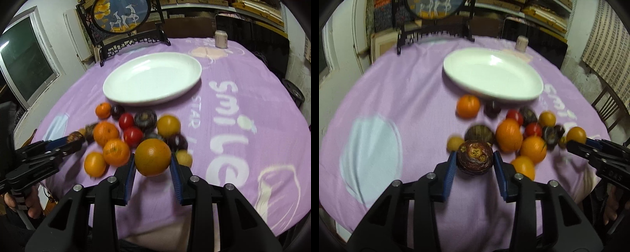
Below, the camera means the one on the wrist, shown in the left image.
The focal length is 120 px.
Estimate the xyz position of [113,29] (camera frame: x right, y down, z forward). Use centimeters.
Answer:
(-20.9, -50.5, 44.0)

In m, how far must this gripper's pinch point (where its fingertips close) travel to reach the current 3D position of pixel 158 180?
0.037

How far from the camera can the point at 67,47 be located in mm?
895

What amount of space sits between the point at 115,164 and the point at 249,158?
0.193 meters

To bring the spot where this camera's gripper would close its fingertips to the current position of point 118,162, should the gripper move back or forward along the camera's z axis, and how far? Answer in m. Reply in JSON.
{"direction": "forward", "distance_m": 0.023}

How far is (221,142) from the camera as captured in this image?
0.517 ft

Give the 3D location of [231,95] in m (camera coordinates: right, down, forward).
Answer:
(0.165, -0.066, 0.210)

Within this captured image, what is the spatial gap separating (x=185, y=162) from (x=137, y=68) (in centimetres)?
32.4

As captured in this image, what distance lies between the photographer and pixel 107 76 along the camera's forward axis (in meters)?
0.388

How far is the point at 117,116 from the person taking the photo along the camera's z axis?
8.75 inches

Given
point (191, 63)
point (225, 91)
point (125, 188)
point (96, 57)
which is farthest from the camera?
point (96, 57)

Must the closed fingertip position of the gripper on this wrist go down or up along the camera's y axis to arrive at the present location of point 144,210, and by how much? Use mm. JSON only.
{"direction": "down", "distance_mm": 66}

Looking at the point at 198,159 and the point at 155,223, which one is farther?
the point at 198,159

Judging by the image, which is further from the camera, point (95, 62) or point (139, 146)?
point (95, 62)

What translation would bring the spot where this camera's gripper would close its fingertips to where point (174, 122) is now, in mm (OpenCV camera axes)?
(28, -43, 37)

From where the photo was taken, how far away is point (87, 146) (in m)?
0.207

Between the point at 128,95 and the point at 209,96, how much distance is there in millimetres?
180

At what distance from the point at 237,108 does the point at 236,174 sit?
0.418 feet

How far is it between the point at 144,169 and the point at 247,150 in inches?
6.04

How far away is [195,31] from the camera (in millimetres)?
863

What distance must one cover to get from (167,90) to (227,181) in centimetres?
21.0

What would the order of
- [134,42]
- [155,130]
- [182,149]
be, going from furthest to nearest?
[134,42] → [155,130] → [182,149]

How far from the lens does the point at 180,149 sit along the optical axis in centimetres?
14.7

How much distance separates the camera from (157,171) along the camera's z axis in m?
0.101

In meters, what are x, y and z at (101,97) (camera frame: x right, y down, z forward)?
(-0.144, -0.080, 0.301)

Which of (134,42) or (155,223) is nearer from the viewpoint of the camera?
(155,223)

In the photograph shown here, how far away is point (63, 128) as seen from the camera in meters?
0.259
